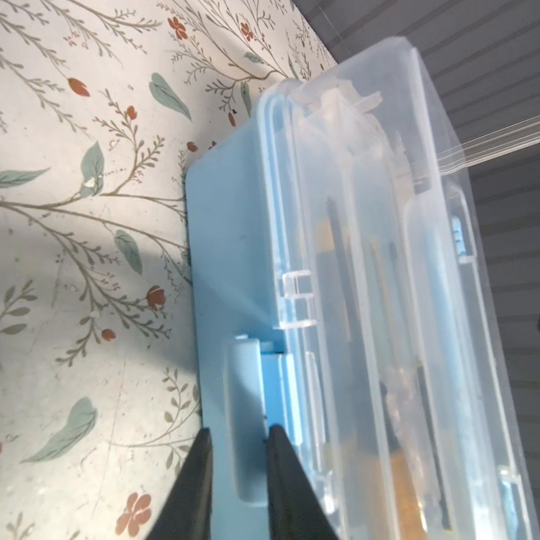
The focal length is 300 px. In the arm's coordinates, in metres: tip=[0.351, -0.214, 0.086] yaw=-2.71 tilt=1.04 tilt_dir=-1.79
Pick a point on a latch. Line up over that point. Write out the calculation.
Latch: pixel (243, 397)
Where the gripper would land: (231, 444)
Gap right in the image ≈ 0.004 m
Gap up in the image ≈ 0.013 m
Image right, in the arm's axes = (cos(yaw), sin(yaw)) = (cos(-2.71), sin(-2.71)) = (-0.908, -0.418)
Image up, in the arm's axes = (-sin(yaw), cos(yaw)) = (0.418, -0.908)
Move = gap right * image right + gap up * image up = 0.004 * (-0.908, -0.418) + 0.013 * (0.418, -0.908) = (0.002, -0.013) m
Target = tip + move = (0.351, -0.214) + (0.002, -0.013) = (0.353, -0.227) m
Distance to move = sqrt(0.002^2 + (-0.013)^2) = 0.013 m
Lined up already (within 0.02 m)? 0.013 < 0.02, so yes
